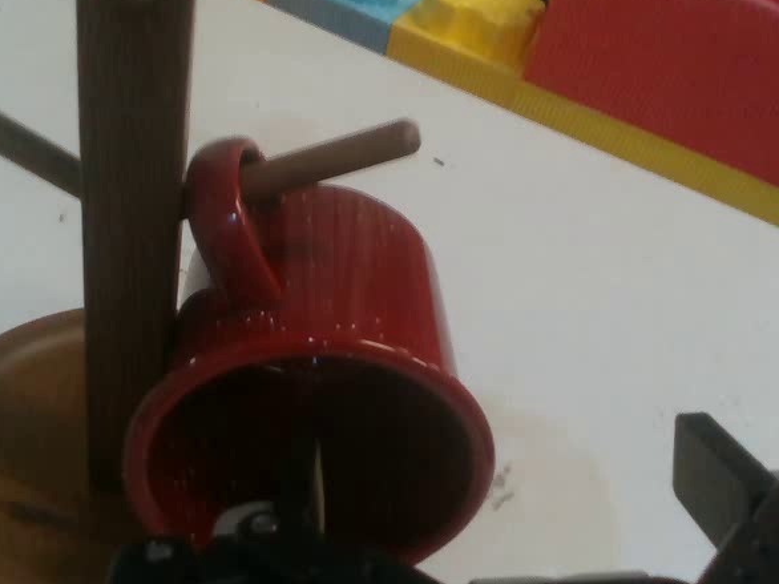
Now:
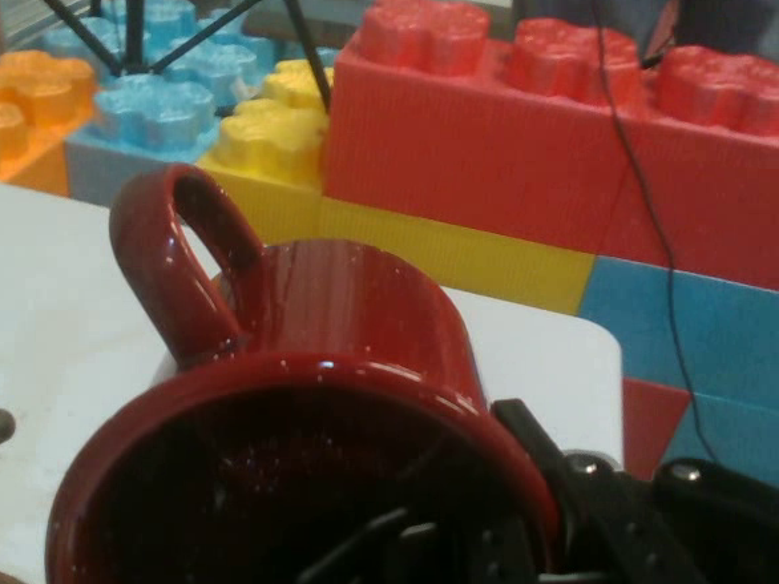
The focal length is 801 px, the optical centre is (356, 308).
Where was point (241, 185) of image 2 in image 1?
[436, 51]
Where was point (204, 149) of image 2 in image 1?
[404, 9]
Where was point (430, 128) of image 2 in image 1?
[662, 23]
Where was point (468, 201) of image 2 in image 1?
[681, 112]
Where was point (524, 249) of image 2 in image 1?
[726, 176]
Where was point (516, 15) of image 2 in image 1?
out of view
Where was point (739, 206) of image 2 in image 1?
out of view
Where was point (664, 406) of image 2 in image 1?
out of view
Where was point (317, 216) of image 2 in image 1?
[509, 100]
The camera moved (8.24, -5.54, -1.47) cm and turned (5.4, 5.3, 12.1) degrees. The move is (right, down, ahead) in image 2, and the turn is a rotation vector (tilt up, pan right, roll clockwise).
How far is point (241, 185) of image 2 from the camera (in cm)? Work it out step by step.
In image 1: (436, 51)
Lens distortion: small
With the camera's turn undone = (436, 51) rotated by (-5.4, -5.3, -12.1) degrees = (315, 129)
Parallax in x = 315 - 241 = 74 px
Pixels from centre = 315 - 356 = -41 px
Depth = (focal length * move right - pixels from centre * move ahead) / parallax = (801 * 8.24 - (-41) * (-1.47)) / 74 = (6600.24 - 60.27) / 74 = 6539.97 / 74 = 88.4 cm
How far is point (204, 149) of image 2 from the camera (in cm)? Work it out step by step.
In image 1: (404, 9)
Lens distortion: small
With the camera's turn undone = (404, 9) rotated by (-5.4, -5.3, -12.1) degrees = (276, 96)
Parallax in x = 276 - 204 = 72 px
Pixels from centre = 276 - 356 = -80 px
Depth = (focal length * move right - pixels from centre * move ahead) / parallax = (801 * 8.24 - (-80) * (-1.47)) / 72 = (6600.24 - 117.6) / 72 = 6482.64 / 72 = 90.0 cm
